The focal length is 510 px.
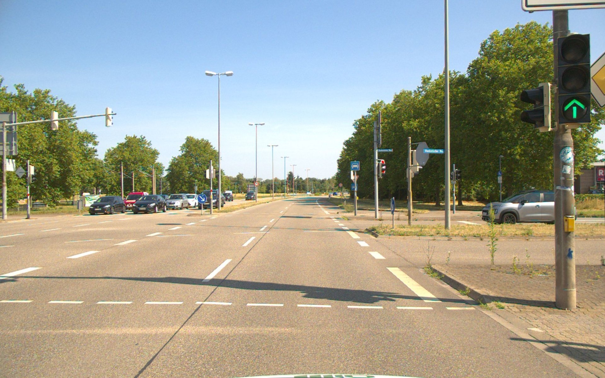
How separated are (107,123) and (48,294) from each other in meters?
27.7

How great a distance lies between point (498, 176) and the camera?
43.4m

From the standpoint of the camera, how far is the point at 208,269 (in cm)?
1022

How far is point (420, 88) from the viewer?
208 ft

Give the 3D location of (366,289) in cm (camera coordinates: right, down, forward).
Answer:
(95, 161, 824)

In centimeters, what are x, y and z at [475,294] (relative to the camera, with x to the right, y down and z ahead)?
(256, 158, 774)

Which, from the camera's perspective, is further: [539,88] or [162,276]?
[162,276]

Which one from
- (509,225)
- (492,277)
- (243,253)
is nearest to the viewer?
(492,277)

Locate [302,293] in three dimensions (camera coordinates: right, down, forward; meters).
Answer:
(-0.09, 1.60, 7.95)

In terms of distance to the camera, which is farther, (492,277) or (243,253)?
(243,253)

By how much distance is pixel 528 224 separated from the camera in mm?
21376

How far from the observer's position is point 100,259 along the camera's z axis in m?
11.8

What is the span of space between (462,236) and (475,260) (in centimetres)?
524

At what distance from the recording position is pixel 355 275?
32.1 ft

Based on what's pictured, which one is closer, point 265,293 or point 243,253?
point 265,293

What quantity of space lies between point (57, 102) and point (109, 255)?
202 feet

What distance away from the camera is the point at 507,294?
7540mm

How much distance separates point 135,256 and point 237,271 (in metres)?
3.60

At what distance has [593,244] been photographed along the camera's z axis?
15.5 metres

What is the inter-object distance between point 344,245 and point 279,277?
6.17m

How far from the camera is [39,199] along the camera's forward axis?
6345 centimetres

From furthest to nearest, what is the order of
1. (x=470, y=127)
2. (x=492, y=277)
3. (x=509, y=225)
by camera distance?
(x=470, y=127) → (x=509, y=225) → (x=492, y=277)

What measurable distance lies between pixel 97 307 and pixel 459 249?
1016 centimetres
